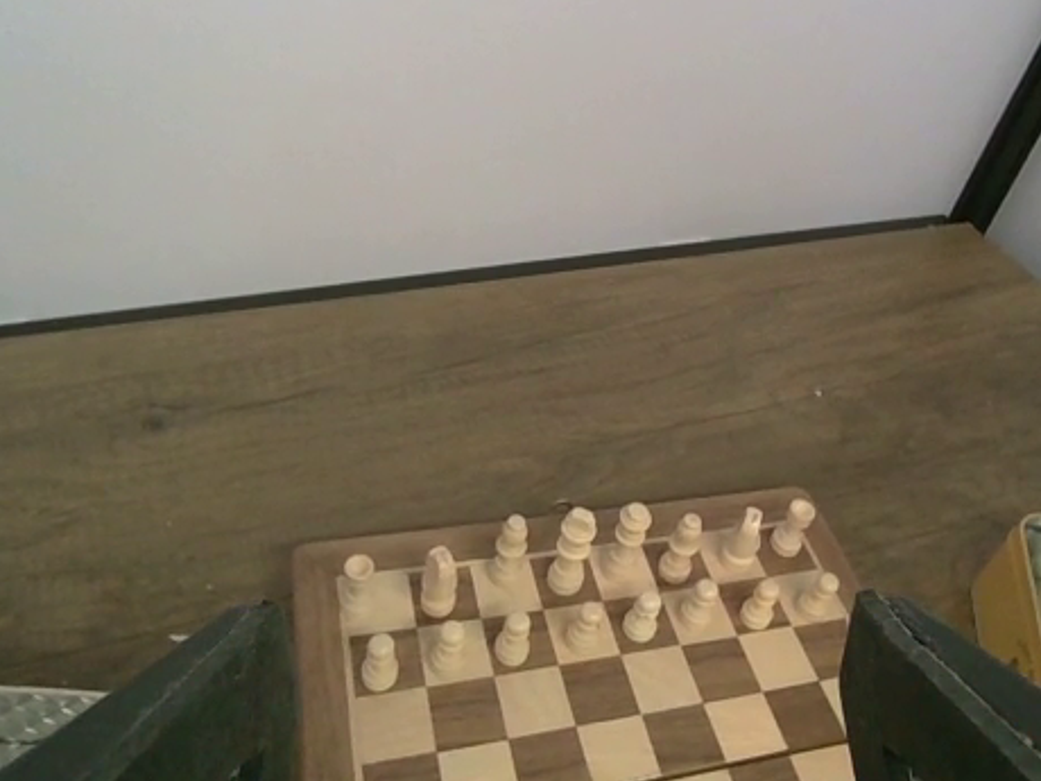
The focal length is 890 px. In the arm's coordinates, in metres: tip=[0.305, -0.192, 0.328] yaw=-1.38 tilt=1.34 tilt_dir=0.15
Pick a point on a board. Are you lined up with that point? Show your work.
Board: at (478, 764)
Spot straight below the gripper: below the image
Offset right in the image: about 0.011 m
Offset up in the image: about 0.124 m
Image right, in the arm's axes = (cos(yaw), sin(yaw)) = (cos(-1.38), sin(-1.38)) = (0.190, -0.982)
Image up, in the arm's axes = (-sin(yaw), cos(yaw)) = (0.982, 0.190)
Move = offset right * image right + offset up * image up = 0.011 * (0.190, -0.982) + 0.124 * (0.982, 0.190) = (0.124, 0.013) m
Target = tip + move = (0.305, -0.192) + (0.124, 0.013) = (0.429, -0.179) m
Distance to move = sqrt(0.124^2 + 0.013^2) = 0.125 m
Lined up (within 0.02 m)? 0.125 >= 0.02, so no
